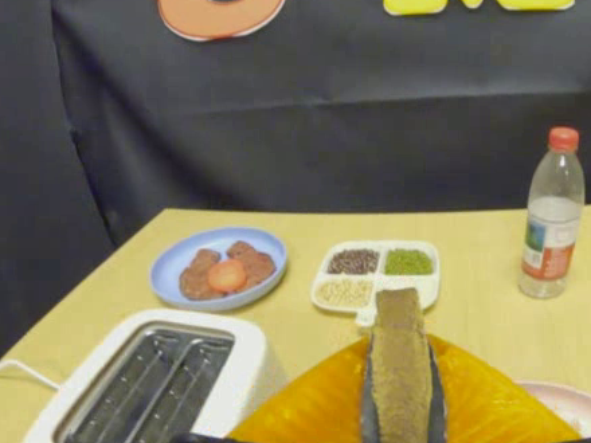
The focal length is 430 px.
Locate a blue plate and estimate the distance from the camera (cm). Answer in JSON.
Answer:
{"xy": [219, 266], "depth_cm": 57.8}

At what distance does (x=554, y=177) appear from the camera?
0.380m

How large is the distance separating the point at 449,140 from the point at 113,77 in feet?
2.260

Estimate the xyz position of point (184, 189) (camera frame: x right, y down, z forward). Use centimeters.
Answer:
(-24.1, -6.8, 91.1)

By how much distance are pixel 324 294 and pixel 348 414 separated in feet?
1.408

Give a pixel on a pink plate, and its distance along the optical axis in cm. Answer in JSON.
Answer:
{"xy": [586, 410], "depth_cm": 27.7}

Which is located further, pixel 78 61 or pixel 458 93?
pixel 78 61

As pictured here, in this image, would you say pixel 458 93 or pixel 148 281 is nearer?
pixel 148 281

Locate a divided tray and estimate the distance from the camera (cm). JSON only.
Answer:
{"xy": [378, 275], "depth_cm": 54.2}

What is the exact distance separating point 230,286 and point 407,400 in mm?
467

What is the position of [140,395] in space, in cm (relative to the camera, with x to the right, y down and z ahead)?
(-11.4, 13.7, 25.7)

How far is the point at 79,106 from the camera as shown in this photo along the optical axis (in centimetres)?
83.0

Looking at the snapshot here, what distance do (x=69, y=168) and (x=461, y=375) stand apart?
3.068 feet

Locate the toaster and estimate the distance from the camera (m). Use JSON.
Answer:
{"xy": [149, 403], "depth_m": 0.257}

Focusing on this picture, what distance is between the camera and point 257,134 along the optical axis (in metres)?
0.810

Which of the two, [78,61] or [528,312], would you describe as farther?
[78,61]

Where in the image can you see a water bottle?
(552,215)

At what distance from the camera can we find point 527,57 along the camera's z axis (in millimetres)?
639

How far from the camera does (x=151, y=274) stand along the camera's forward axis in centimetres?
58.2

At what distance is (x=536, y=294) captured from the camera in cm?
45.6

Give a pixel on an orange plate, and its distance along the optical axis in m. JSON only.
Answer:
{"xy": [485, 416], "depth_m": 0.088}

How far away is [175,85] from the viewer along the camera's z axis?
0.793 metres

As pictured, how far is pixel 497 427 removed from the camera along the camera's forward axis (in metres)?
0.082
